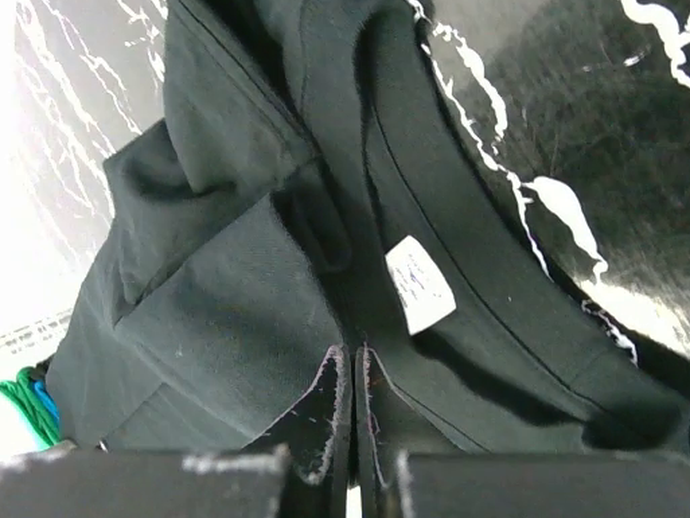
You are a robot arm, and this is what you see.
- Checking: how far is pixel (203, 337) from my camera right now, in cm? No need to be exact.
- 22 cm
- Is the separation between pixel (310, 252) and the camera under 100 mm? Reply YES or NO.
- NO
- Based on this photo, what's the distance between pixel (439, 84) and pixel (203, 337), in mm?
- 133 mm
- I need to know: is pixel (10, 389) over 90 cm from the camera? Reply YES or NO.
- NO
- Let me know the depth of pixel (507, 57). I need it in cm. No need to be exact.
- 14 cm
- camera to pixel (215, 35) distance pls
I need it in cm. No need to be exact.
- 19 cm
